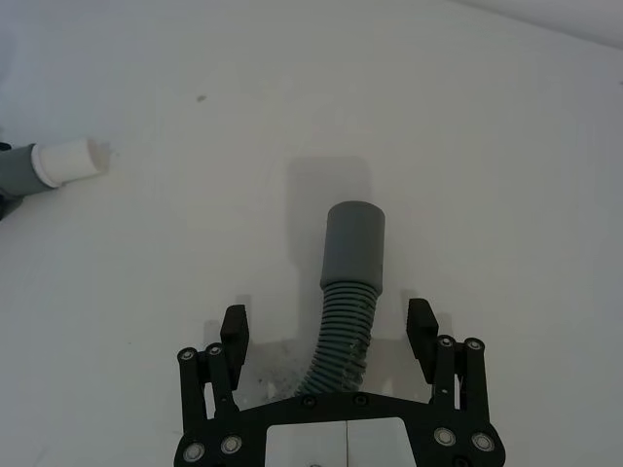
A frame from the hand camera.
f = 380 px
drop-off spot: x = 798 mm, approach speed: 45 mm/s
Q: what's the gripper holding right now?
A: nothing, its jaws are open
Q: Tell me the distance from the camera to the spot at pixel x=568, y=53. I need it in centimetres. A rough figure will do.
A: About 24 centimetres
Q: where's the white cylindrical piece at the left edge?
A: it's on the end of a grey piece, above the pale surface.
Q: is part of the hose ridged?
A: yes, the part nearest the gripper is ridged.
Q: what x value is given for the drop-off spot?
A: the drop-off spot's x value is 798 mm.
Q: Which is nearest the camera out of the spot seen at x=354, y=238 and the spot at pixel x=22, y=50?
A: The spot seen at x=354, y=238
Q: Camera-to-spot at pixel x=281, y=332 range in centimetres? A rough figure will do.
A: About 18 centimetres
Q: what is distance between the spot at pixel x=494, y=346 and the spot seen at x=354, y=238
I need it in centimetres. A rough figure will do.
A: About 8 centimetres
